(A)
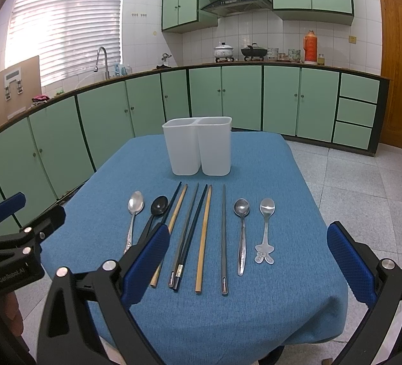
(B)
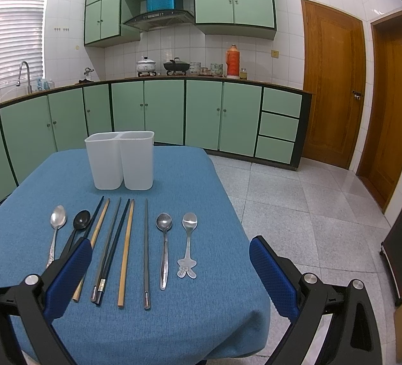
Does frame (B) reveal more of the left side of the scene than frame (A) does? no
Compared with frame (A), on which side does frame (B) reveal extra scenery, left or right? right
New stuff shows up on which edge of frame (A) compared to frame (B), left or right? left
